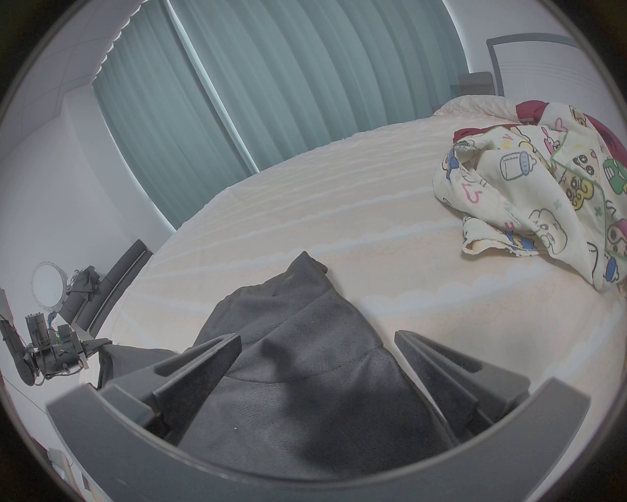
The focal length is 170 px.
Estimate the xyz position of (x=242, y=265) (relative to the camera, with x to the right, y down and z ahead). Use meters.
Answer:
(-0.101, 0.021, 0.232)

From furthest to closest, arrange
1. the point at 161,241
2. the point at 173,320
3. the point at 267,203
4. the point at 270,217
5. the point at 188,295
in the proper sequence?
the point at 161,241 → the point at 267,203 → the point at 270,217 → the point at 188,295 → the point at 173,320

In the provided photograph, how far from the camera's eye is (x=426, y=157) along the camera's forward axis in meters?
0.27

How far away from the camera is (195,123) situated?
1029mm

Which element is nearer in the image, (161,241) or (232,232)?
(232,232)

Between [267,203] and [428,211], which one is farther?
[267,203]

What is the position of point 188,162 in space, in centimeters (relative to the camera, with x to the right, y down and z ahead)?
(-119.5, -84.8, 128.7)

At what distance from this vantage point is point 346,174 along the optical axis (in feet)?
1.14

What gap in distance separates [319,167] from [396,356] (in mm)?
505

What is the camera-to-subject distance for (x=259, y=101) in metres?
0.93

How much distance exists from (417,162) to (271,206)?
1.035 feet

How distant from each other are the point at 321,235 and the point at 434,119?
2.857ft

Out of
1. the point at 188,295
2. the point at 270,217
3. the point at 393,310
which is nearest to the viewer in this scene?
the point at 393,310

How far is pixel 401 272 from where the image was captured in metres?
0.13

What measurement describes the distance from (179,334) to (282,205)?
0.29 m

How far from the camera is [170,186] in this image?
4.798ft

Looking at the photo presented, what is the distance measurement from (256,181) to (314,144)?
2.102 feet

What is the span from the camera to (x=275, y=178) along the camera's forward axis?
0.61 meters

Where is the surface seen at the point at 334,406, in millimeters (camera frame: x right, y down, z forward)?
(11, 84, 71)

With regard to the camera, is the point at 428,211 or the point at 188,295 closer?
the point at 428,211

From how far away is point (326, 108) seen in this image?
3.065ft

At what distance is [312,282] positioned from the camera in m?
0.13

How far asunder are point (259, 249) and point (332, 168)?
1.006ft
